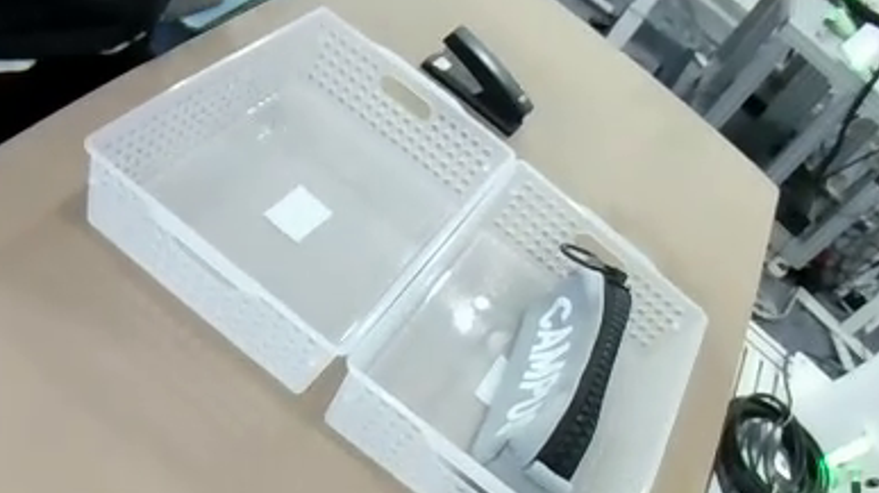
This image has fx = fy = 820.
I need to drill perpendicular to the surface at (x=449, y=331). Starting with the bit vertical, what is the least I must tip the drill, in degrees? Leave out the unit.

0

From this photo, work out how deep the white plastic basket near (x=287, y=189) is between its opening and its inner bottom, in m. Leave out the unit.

0.07

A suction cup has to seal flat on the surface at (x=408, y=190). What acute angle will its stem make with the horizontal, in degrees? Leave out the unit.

88

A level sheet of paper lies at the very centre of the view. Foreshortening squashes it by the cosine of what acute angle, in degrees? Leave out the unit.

49

